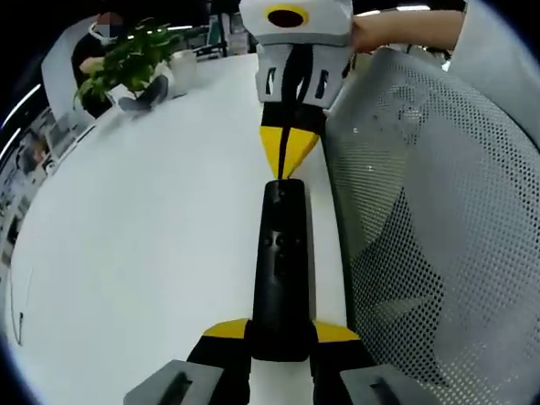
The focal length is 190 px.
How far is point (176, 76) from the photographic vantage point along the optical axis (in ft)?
1.433

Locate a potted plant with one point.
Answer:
(127, 63)

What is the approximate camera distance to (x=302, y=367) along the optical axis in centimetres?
9.6

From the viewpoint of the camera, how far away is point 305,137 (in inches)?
5.86

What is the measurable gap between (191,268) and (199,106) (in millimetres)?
375

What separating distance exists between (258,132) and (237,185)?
11.3cm

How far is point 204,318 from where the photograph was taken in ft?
0.403

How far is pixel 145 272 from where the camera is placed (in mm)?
148

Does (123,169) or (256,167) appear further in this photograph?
(123,169)

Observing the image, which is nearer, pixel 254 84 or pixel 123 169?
pixel 123 169

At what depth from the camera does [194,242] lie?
16.6cm

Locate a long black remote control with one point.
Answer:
(281,254)

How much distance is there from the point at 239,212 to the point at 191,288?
0.084 m

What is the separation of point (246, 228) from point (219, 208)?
37 mm

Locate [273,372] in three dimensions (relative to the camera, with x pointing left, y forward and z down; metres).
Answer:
(0.000, 0.095, 0.116)

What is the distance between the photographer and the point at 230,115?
0.328 meters

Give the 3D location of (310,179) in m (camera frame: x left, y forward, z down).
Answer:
(-0.043, 0.205, -0.025)

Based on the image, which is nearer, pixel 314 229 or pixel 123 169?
pixel 314 229

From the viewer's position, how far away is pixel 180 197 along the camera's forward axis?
203 millimetres

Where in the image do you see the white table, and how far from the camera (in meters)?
(145,245), 0.167 meters
